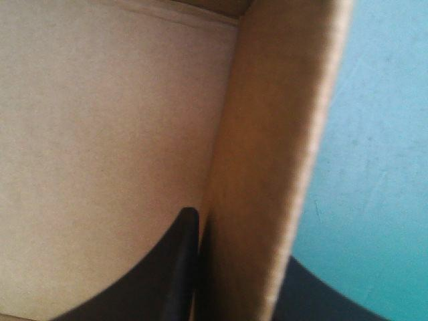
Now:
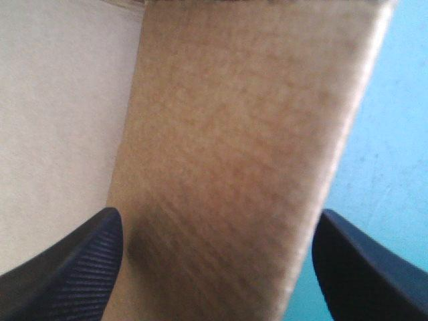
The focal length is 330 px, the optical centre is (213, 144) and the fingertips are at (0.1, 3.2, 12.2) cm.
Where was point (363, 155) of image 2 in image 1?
[356, 138]
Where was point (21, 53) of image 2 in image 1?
out of view
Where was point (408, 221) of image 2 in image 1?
[407, 205]
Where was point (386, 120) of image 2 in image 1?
[379, 100]
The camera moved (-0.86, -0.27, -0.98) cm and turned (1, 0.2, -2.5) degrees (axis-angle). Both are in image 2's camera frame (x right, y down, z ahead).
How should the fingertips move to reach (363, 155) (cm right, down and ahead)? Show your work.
Same point in image 1: (356, 138)
Lens distortion: small
Without the rotation = (356, 138) rotated by (-1, -0.2, 2.5) degrees = (355, 150)
Parallax in x = 355 - 363 = -8 px, too small to triangulate
Depth ≈ 16.8 cm
Right of the camera = (x - centre x) * depth / focal length = (363 - 213) * 16.8 / 330 = 7.6 cm
Down from the camera = (y - centre y) * depth / focal length = (155 - 144) * 16.8 / 330 = 0.6 cm
Offset = (right, down, depth) - fingertips = (7.6, 0.6, 16.8) - (0.1, 3.2, 12.2) = (7.5, -2.6, 4.6) cm
Between the fingers? no
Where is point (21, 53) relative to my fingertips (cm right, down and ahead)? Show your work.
Same point in image 1: out of view, so can't triangulate
Depth ≈ 16.0 cm
Right of the camera = (x - centre x) * depth / focal length = (21 - 213) * 16.0 / 330 = -9.3 cm
Down from the camera = (y - centre y) * depth / focal length = (53 - 144) * 16.0 / 330 = -4.4 cm
Offset = (right, down, depth) - fingertips = (-9.3, -4.4, 16.0) - (0.1, 3.2, 12.2) = (-9.4, -7.6, 3.8) cm
Between the fingers? no
